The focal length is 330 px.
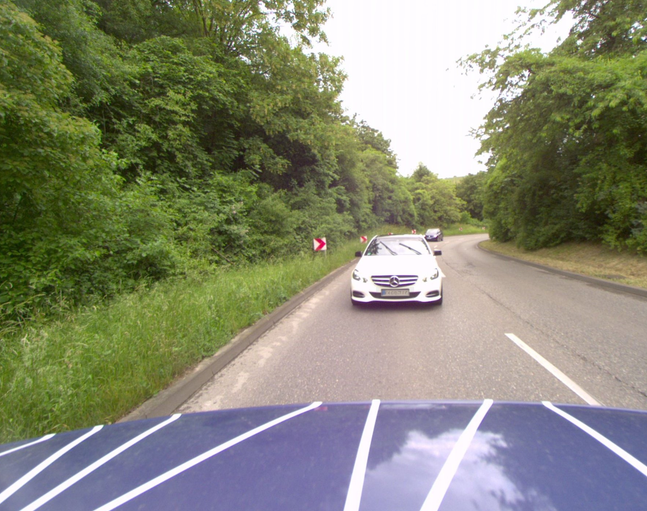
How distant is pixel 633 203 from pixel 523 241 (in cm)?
887

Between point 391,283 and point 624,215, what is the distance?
27.3 feet

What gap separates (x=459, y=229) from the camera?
5549 cm

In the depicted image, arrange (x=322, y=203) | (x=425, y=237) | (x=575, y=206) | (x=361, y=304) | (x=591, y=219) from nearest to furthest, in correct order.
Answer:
(x=361, y=304), (x=575, y=206), (x=591, y=219), (x=322, y=203), (x=425, y=237)

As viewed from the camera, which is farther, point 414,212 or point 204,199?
point 414,212

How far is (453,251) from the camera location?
2303cm

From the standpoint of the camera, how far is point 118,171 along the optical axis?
544cm

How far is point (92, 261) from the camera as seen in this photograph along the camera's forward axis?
566 cm

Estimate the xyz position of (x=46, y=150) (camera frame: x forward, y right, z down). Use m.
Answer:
(4.36, -3.13, -1.24)

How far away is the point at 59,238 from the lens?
631cm

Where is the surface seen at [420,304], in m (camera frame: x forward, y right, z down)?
(6.08, 1.86, 0.93)

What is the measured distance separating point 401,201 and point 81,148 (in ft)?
144

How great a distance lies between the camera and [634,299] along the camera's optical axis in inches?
244

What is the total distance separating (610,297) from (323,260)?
8303 millimetres

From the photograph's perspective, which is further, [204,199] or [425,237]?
[425,237]

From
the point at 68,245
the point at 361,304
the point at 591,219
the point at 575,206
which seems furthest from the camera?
the point at 591,219

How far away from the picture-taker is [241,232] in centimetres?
1050

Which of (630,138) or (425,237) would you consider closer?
(630,138)

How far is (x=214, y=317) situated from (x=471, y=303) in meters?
5.16

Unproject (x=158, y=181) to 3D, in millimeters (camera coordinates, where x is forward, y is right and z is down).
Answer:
(9247, -4099, -1925)

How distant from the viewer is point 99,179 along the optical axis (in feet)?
17.1

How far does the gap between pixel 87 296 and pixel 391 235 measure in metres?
28.4

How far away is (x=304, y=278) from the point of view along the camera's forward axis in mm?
9173
